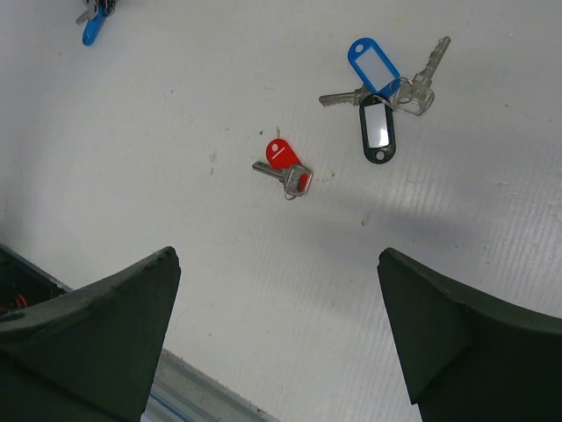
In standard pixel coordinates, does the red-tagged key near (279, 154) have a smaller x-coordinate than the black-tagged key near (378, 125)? yes
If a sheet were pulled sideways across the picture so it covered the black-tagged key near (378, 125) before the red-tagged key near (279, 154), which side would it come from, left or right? right
